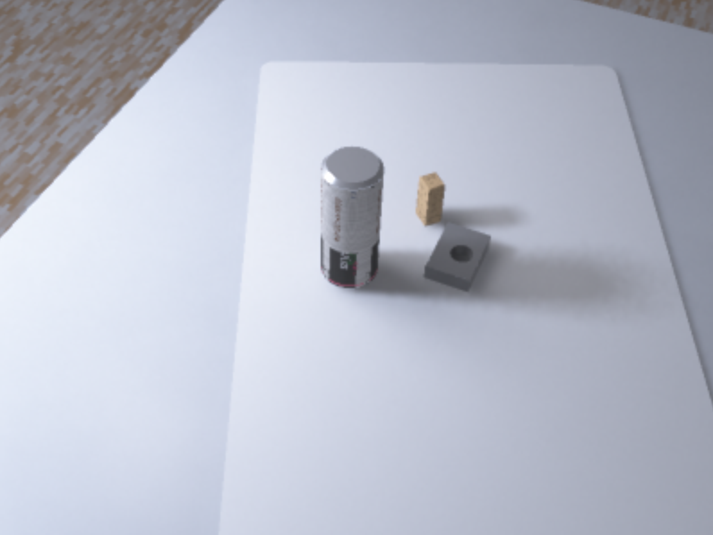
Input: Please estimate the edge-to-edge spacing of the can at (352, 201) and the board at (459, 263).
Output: 4.3cm.
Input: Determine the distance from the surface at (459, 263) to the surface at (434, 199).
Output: 7.1cm.
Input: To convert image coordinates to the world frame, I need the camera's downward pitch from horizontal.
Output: 48 deg.
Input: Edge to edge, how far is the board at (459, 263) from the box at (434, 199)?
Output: 1.6cm.
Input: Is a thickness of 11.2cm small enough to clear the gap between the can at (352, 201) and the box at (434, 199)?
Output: No.
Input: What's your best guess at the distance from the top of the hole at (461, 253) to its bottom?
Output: 1.2cm.
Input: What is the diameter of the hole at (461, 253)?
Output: 2.2cm.
